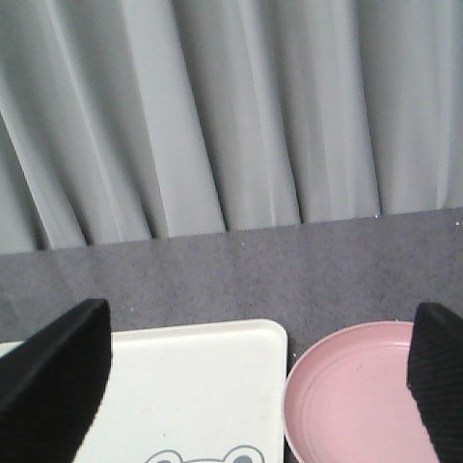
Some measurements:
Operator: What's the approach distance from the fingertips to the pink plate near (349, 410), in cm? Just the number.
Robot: 23.5
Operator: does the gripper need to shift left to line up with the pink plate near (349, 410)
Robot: nope
